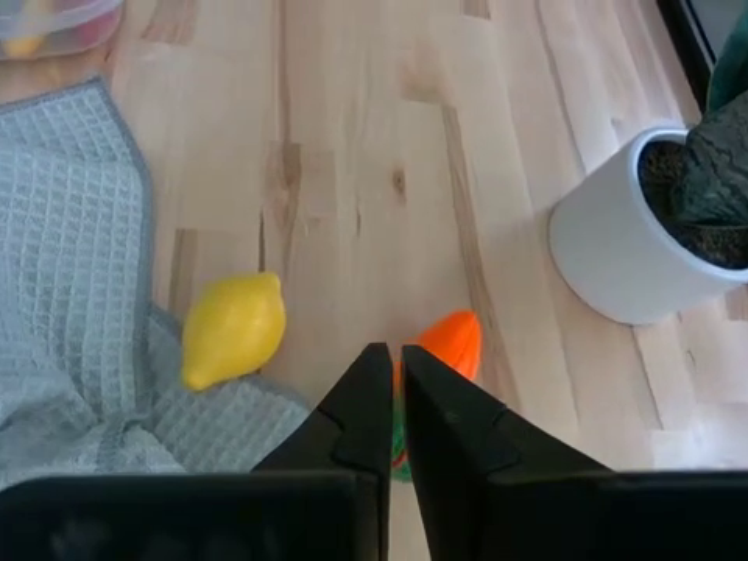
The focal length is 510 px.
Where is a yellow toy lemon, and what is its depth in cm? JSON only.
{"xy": [234, 321], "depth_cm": 21.9}
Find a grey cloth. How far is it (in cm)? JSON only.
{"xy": [24, 388], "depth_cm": 17.2}
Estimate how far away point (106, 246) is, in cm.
24.1
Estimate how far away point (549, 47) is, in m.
0.406
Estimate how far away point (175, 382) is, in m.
0.229
